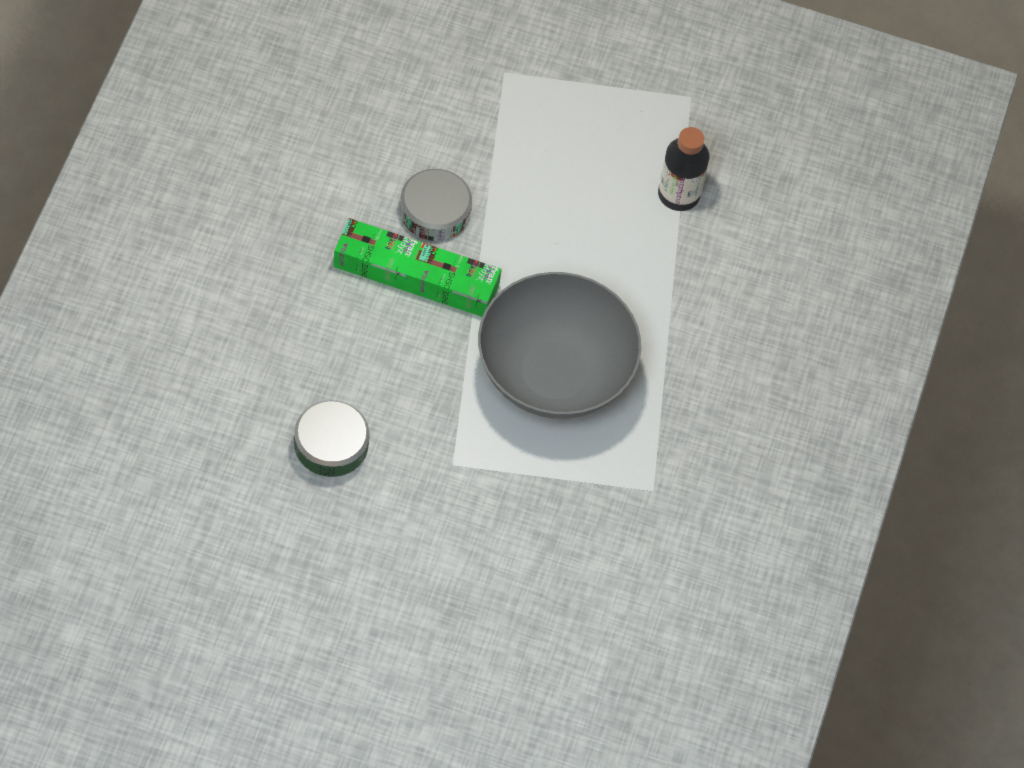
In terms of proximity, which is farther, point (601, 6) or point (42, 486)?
point (601, 6)

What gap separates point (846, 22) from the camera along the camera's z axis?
405.5 cm

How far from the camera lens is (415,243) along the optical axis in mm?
3803

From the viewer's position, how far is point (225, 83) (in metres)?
3.940

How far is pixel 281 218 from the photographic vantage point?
3.852m

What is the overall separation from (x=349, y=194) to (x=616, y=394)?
436 millimetres

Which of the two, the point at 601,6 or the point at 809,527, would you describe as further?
the point at 601,6

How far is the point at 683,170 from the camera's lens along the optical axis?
382.5 centimetres

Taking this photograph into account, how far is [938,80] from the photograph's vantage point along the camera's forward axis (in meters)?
4.023

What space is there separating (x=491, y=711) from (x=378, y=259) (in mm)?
569

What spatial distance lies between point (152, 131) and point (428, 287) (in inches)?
15.74

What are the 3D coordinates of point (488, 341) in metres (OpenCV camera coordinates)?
(-0.027, -0.049, 3.743)

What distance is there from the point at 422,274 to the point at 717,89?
47.5 cm

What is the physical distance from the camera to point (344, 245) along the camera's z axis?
3795mm

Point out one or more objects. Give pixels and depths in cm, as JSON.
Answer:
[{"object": "box", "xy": [416, 267], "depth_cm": 378.7}]

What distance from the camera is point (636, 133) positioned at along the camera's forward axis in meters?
3.949

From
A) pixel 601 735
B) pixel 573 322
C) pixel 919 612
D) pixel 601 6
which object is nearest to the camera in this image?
pixel 601 735

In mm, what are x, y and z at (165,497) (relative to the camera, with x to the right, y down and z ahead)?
(-391, 128, 3660)
